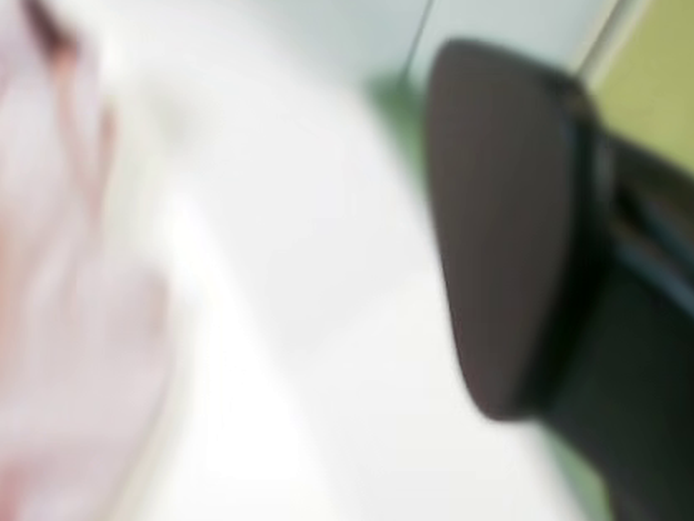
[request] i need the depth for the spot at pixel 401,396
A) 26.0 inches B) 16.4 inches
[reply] B
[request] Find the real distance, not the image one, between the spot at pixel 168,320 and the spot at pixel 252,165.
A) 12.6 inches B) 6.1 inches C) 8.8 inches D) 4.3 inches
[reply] D
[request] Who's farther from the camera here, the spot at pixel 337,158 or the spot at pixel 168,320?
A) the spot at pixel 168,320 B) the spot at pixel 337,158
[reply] B
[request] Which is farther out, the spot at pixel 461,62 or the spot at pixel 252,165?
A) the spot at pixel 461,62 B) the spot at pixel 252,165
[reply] B
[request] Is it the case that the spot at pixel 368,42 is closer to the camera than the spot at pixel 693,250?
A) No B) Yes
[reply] A
